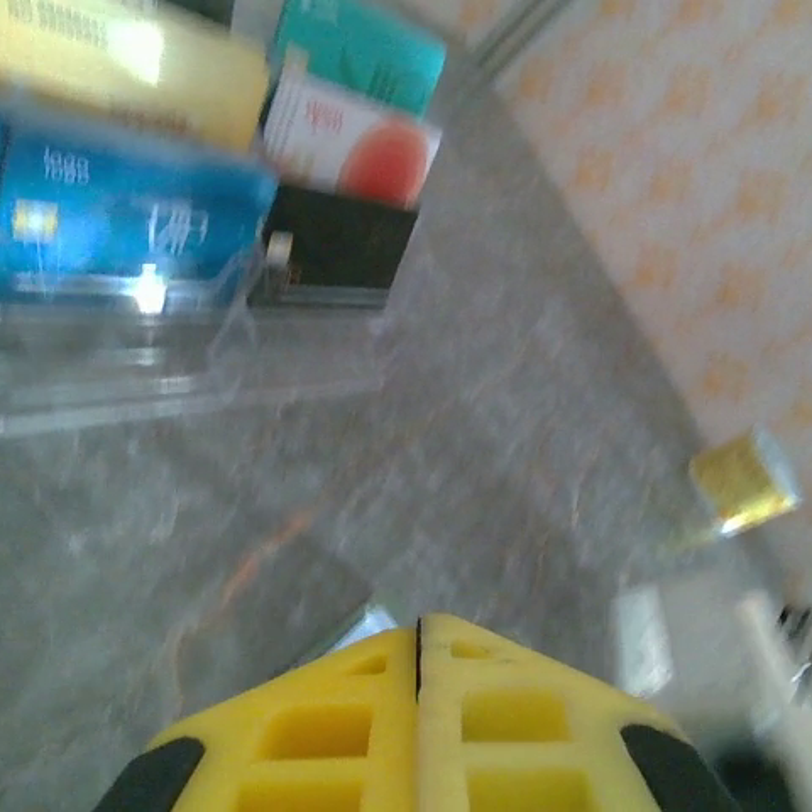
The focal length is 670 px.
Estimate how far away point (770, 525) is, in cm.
68.6
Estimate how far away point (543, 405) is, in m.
0.455
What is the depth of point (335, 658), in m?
0.079
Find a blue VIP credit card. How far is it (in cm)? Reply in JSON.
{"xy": [88, 212], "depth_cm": 18.8}
